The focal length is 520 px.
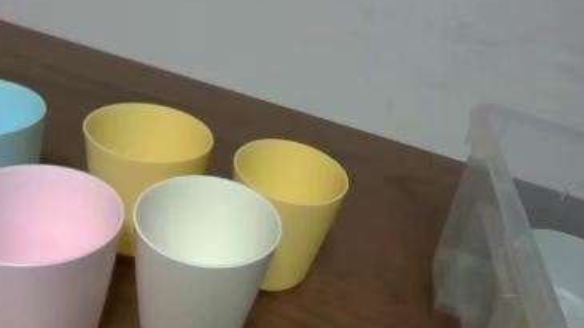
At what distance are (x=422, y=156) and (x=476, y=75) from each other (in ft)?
0.366

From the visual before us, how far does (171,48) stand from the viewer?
64.6 cm

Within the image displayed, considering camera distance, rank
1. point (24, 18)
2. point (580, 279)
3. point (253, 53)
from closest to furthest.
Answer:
point (580, 279)
point (253, 53)
point (24, 18)

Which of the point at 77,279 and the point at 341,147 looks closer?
the point at 77,279

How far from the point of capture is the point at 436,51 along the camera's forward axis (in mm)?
572

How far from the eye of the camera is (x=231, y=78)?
0.645 meters

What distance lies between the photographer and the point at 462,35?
0.558 m

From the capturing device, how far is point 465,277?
1.138ft

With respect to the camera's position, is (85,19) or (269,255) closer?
(269,255)

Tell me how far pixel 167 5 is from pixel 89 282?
450mm

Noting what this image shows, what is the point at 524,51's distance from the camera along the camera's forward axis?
54.9 cm

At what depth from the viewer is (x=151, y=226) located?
28.6cm

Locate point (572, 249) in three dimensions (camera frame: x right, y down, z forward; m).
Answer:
(0.217, 0.066, 0.380)

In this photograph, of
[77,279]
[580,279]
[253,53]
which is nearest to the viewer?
[77,279]

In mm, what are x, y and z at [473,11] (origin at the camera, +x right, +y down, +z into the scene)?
(194, -162, 544)

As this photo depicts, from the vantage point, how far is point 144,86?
602 mm

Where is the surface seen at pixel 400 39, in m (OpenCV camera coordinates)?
(0.122, -0.139, 0.576)

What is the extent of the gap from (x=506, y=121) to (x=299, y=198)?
6.61 inches

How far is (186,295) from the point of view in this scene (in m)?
0.252

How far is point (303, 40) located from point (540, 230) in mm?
339

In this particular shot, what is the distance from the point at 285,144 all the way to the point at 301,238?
0.239ft

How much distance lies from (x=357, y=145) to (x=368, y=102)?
0.193 ft

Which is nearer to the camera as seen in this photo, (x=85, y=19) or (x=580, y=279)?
(x=580, y=279)
